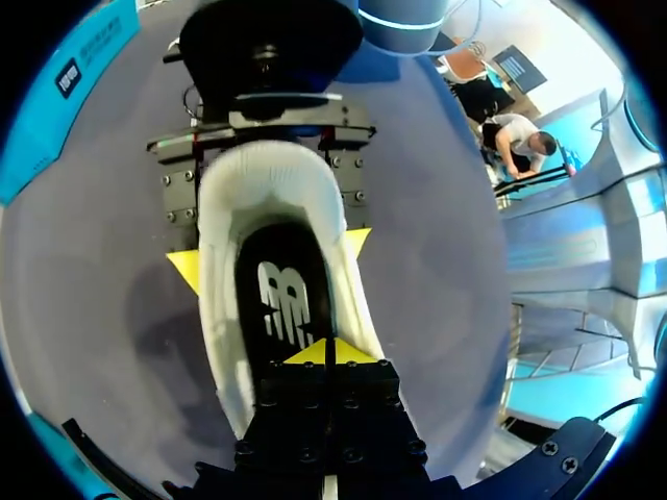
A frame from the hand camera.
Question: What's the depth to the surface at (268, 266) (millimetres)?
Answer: 126

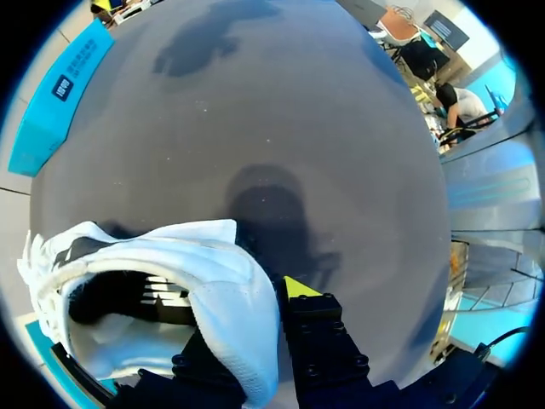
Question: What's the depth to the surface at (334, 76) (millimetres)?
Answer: 174

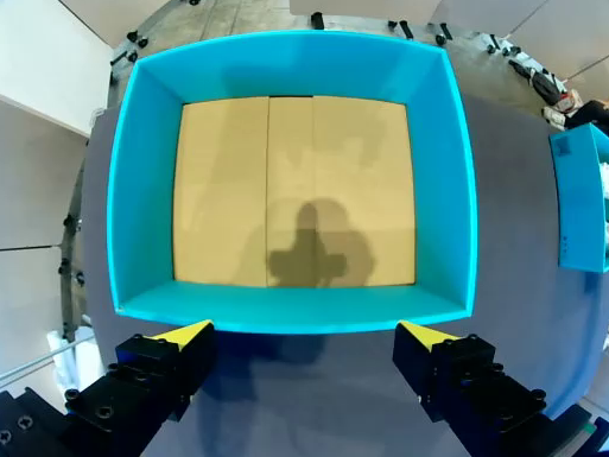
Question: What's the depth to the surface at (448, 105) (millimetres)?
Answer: 218

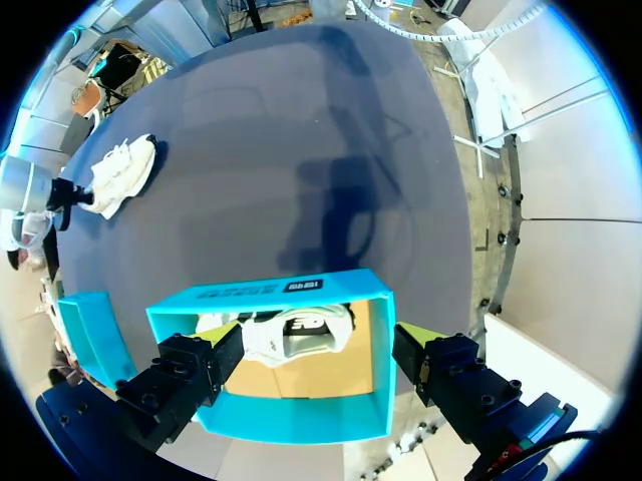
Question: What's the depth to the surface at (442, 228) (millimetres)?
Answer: 362

